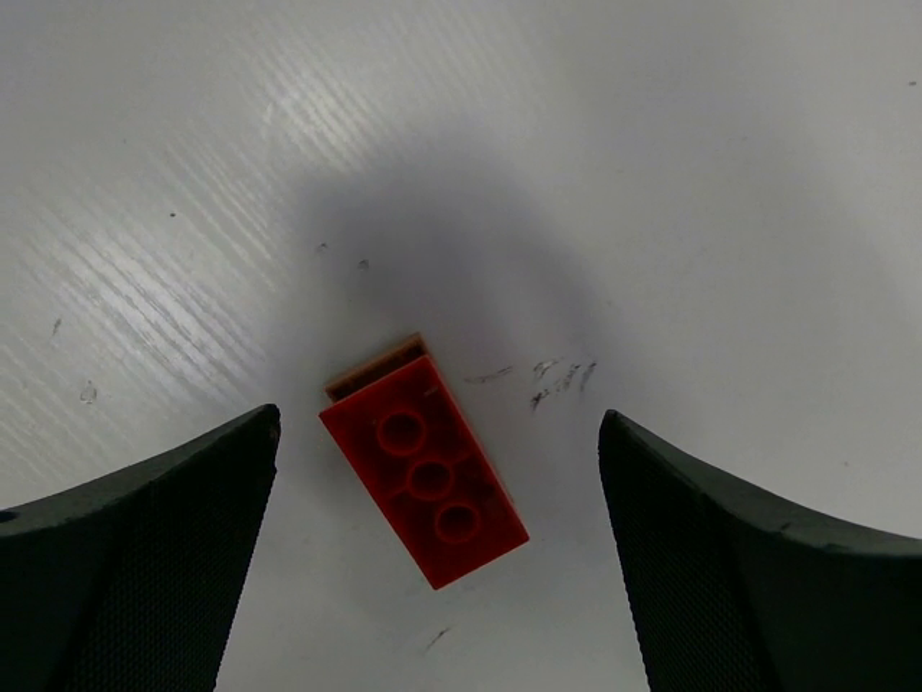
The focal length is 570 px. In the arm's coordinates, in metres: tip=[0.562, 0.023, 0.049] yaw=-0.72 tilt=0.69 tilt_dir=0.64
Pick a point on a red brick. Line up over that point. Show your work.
Red brick: at (422, 470)
Going straight down, the gripper lands at: (436, 416)
Gap right in the picture ≈ -0.005 m
Gap up in the picture ≈ -0.016 m
Picture right, in the arm's axes = (cos(yaw), sin(yaw)) = (cos(-0.72), sin(-0.72)) = (0.752, -0.659)
Picture up, in the arm's axes = (-sin(yaw), cos(yaw)) = (0.659, 0.752)
Move = gap right × picture right + gap up × picture up = -0.005 × (0.752, -0.659) + (-0.016) × (0.659, 0.752) = (-0.014, -0.009) m
New position = tip + move = (0.562, 0.023) + (-0.014, -0.009) = (0.548, 0.014) m
Length of the move = √((-0.014)² + (-0.009)²) = 0.017 m
Lined up to begin with (within 0.02 m)? 0.017 < 0.02, so yes
